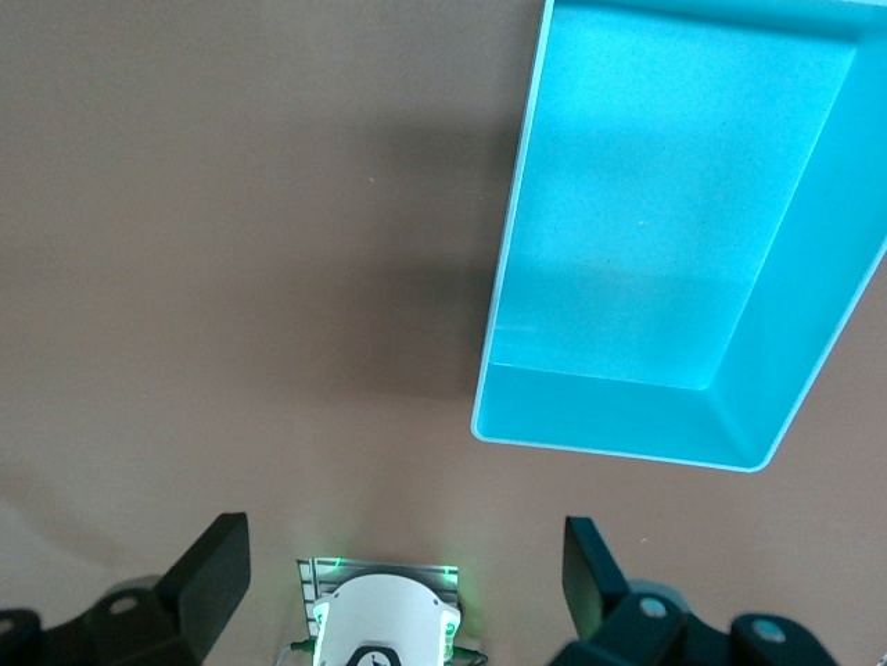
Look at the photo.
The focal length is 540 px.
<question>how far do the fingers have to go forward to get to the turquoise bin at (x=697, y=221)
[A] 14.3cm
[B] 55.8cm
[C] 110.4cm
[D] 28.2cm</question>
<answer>[D] 28.2cm</answer>
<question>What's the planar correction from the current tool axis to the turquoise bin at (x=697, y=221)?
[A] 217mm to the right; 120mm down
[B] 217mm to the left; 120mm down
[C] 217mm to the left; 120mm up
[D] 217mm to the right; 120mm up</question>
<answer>[D] 217mm to the right; 120mm up</answer>
